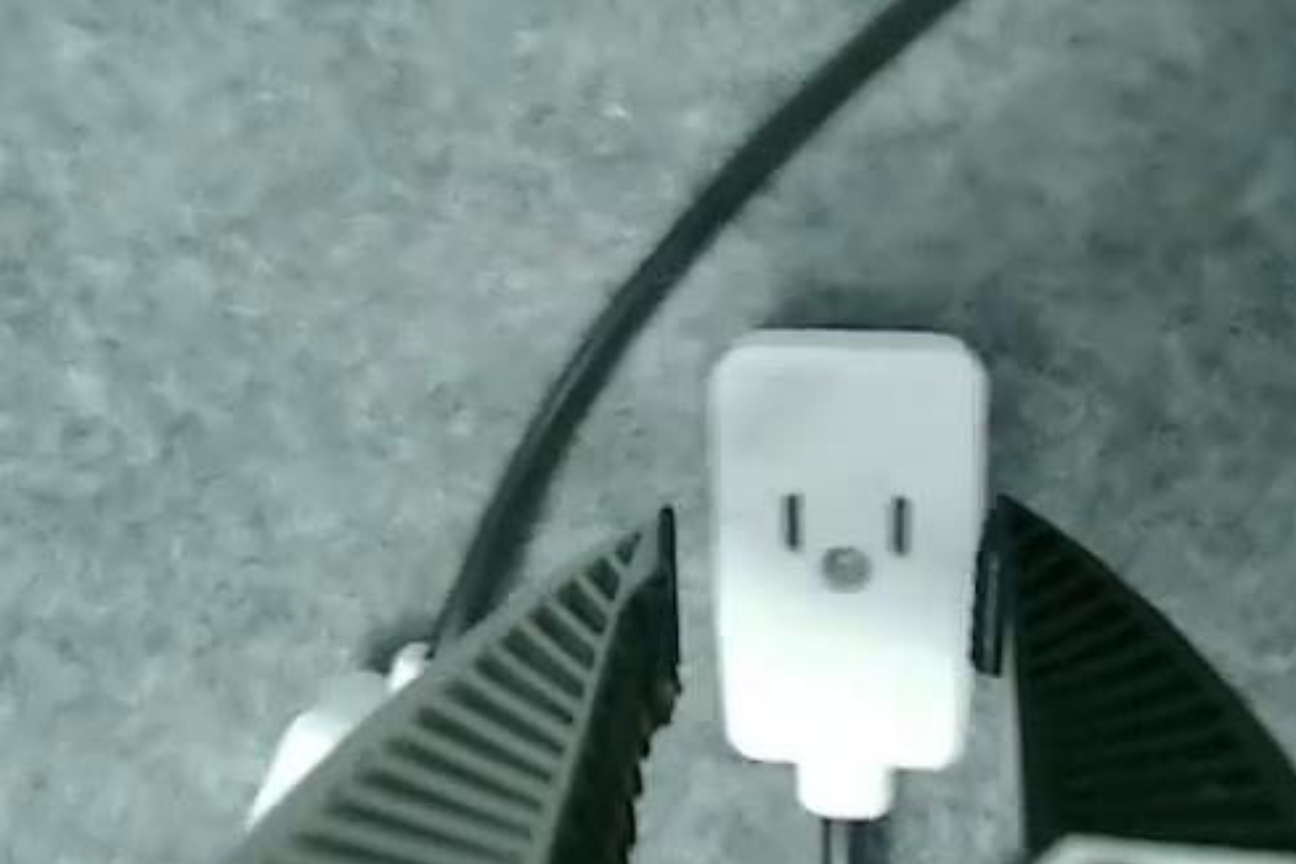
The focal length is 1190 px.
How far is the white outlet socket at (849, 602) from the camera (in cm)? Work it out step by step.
True size ≈ 5.8 cm
Edge pixels: (849, 332), (849, 820)
Size in pixels = 820 − 332 = 488 px
Depth = focal length × true size / size in pixels = 1190 × 5.8 / 488 = 14.1 cm
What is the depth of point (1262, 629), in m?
0.150
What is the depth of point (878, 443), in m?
0.131
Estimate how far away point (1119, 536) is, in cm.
15.0
